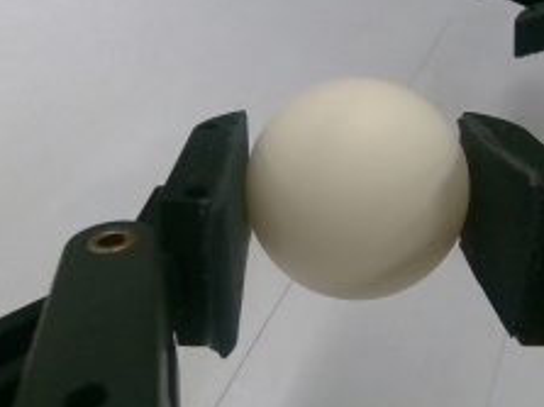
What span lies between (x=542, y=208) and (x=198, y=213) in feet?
0.17

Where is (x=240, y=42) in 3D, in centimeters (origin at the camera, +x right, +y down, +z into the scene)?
(-1.8, -9.6, 31.8)

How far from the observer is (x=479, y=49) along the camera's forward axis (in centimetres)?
35.3

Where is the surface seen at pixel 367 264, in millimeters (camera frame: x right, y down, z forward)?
(18, 11, 96)

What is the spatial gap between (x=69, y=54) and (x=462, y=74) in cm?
23.4

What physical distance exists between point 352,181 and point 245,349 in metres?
0.13

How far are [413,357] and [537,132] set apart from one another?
17.7 cm

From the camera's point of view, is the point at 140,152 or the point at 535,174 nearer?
the point at 535,174

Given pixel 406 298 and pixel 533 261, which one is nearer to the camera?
pixel 533 261

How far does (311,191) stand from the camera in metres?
0.10

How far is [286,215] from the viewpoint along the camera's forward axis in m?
0.10

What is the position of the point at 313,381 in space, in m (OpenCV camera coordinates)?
(0.016, 0.067, 0.199)

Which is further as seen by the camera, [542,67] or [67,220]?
[542,67]

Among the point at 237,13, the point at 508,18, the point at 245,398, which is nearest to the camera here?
the point at 245,398

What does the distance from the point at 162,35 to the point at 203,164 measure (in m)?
0.24

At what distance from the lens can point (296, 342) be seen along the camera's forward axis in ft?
0.68

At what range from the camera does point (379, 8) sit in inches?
14.35

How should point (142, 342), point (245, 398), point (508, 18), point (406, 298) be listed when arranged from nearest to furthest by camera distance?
point (142, 342), point (245, 398), point (406, 298), point (508, 18)

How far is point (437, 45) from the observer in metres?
0.35

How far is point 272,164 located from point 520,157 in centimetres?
4.5

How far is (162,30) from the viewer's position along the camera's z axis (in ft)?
1.03

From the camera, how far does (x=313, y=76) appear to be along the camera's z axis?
30.8 cm

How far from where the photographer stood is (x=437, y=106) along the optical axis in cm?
30.9
